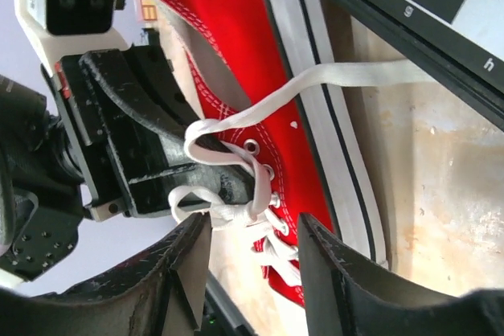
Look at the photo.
[request] In the image, is the sneaker at column 254, row 16 up or down from the white shoelace at column 252, row 217?
[reply] Up.
[request] Does 20cm of forward motion overshoot the sneaker at column 254, row 16, in terms of where the gripper's fingertips end up? Return a boolean.
[reply] True
